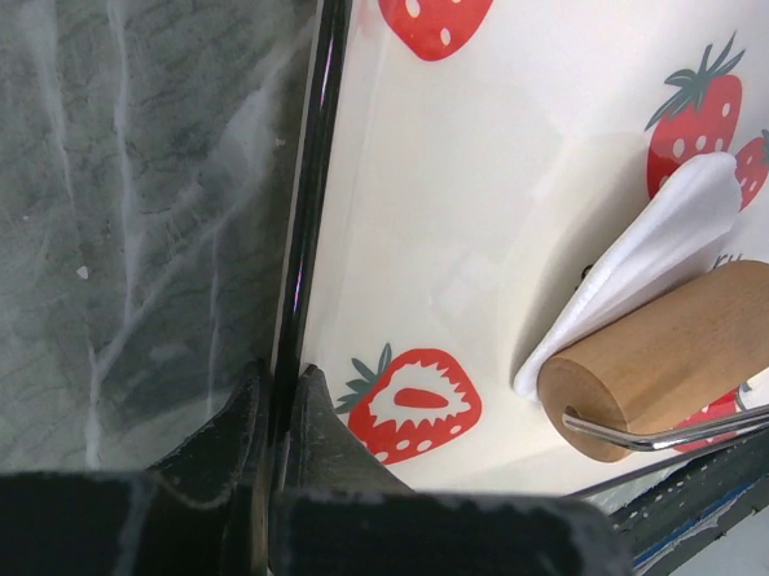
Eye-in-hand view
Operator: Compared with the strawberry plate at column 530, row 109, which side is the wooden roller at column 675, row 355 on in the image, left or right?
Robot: Right
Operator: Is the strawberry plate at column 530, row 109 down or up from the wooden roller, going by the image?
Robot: Up
